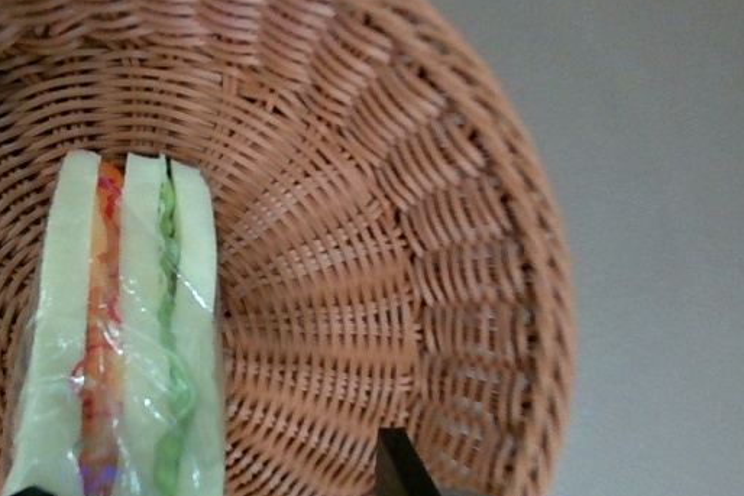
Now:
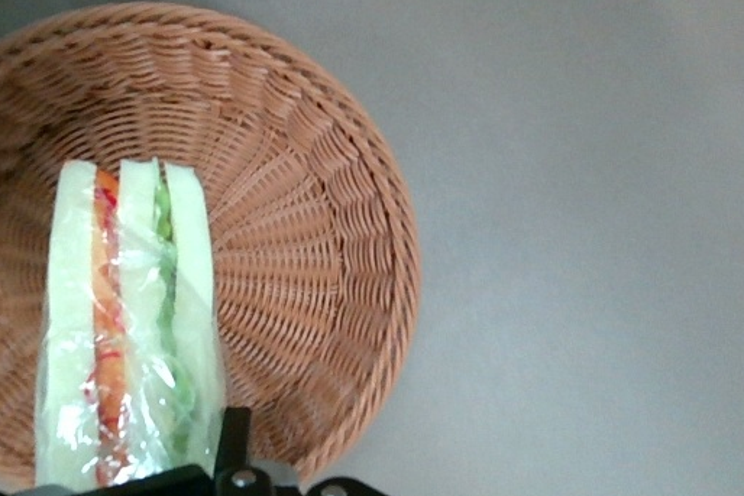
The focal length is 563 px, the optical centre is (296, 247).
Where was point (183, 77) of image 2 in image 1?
[180, 24]
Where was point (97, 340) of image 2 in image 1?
moved
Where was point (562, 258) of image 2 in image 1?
[740, 338]
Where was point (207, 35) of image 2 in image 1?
out of view
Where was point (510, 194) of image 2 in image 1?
[669, 240]
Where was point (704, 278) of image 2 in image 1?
out of view
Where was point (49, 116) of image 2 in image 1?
out of view
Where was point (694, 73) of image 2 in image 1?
out of view
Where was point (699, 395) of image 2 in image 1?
out of view
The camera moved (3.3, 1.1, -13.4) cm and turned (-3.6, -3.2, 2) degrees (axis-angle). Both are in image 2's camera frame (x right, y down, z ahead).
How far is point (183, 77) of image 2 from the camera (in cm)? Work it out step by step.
Match in image 1: (180, 24)
Lens distortion: small
Corrected for the turn = (180, 24) rotated by (3.6, 3.2, -2) degrees = (201, -12)
Shift in y = -12 - 77 = -89 px
Pixels from centre = -12 - 247 = -259 px
Depth = (focal length · move down - pixels from centre · move ahead) / shift = (563 · 1.1 - (-259) · (-13.4)) / (-89) = (619.3 - 3470.6) / (-89) = -2851.3 / (-89) = 32.0 cm
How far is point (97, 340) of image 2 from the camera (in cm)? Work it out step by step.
Match in image 1: it moved, so can't triangulate
Estimated depth ≈ 15.4 cm
